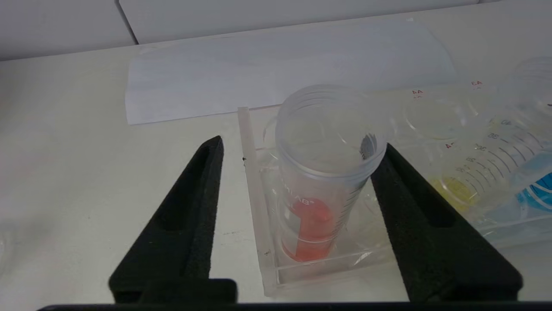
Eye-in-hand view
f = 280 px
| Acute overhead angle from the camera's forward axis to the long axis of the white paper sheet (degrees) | 81 |
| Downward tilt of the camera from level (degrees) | 58 |
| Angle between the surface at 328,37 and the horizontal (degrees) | 1 |
